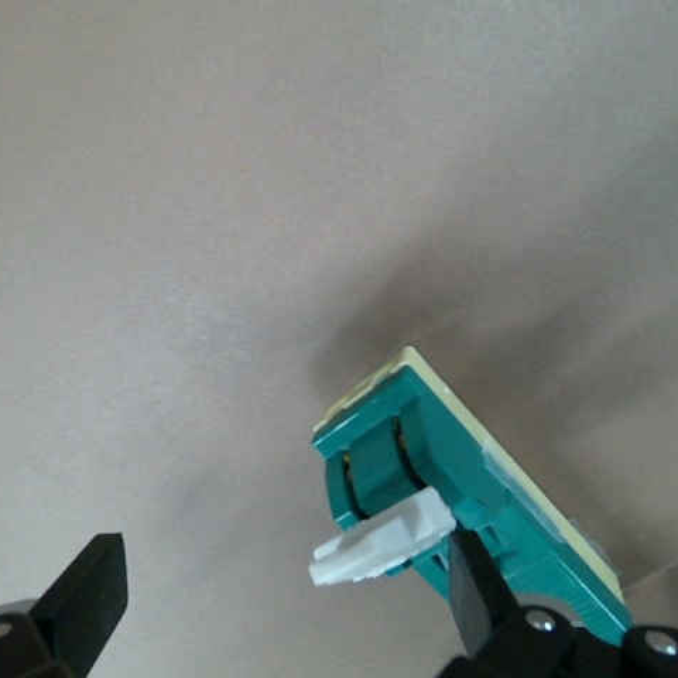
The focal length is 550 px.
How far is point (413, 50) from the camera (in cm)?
16.1
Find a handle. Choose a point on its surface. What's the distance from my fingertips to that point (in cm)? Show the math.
Where the fingertips would meet: pixel (286, 540), depth ≈ 16.4 cm
Handle: pixel (383, 543), depth ≈ 14.6 cm
Ahead = object depth - fingertip depth = 14.6 - 16.4 = -1.8 cm
Right of the fingertips ≈ 2.7 cm
Down from the fingertips ≈ -0.6 cm
Straight-line distance = √(ahead² + right² + down²) = √((-1.8)² + 2.7² + (-0.6)²) = 3.3 cm
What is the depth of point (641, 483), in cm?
18.9
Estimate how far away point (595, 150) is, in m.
0.159
